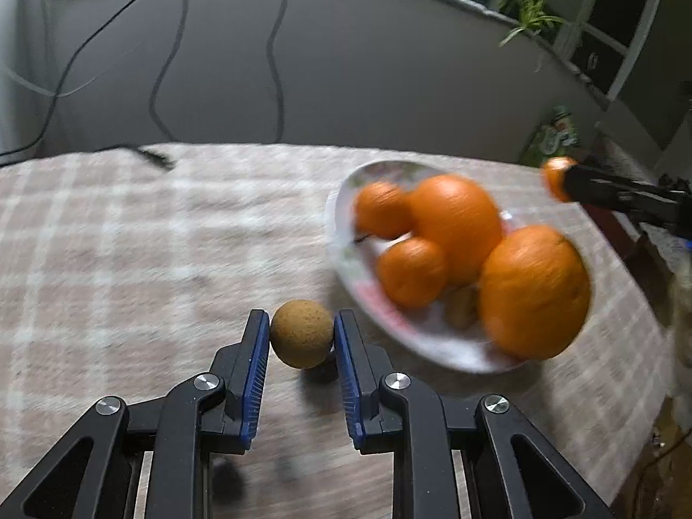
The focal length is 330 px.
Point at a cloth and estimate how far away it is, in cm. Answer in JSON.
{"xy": [148, 236], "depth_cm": 19.5}
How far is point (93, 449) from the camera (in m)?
0.049
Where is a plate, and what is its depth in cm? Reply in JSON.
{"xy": [421, 339], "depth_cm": 15.2}
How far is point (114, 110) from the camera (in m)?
0.439
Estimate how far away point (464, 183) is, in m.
0.191
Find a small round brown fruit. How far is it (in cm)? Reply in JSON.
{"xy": [301, 332], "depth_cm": 11.5}
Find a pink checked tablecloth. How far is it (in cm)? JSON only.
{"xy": [105, 254], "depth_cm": 17.8}
